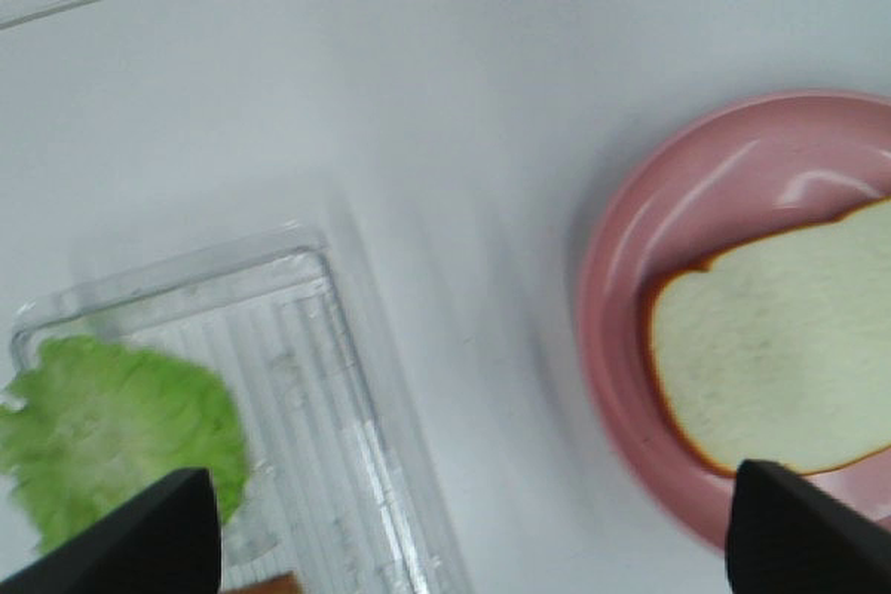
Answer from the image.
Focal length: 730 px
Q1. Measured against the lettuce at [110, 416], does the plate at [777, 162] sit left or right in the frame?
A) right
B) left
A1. A)

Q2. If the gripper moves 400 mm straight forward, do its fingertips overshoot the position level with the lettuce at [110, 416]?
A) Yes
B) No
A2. A)

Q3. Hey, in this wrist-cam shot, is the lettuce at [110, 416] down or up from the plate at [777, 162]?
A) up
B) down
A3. B)

